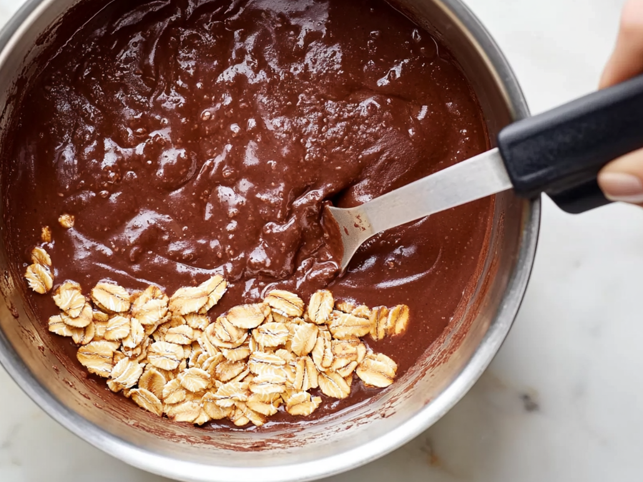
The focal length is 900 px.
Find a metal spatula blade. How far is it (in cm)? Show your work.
Location: (421, 199)
Endpoints: (340, 232), (502, 165)
Size in the image = √((502 − 340)² + (232 − 165)²) = 175 px
Physical size ≈ 5.1 cm
Depth = focal length × physical size ÷ size in the image = 900 × 5.1 ÷ 175 = 26.2 cm
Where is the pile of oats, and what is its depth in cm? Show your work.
Location: (222, 348)
Endpoints: (51, 328), (394, 365)
Size in the image = √((394 − 51)² + (365 − 328)²) = 345 px
Physical size ≈ 11.6 cm
Depth = focal length × physical size ÷ size in the image = 900 × 11.6 ÷ 345 = 30.3 cm
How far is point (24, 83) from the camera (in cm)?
29.8
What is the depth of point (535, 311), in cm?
32.0
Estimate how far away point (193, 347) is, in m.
0.31
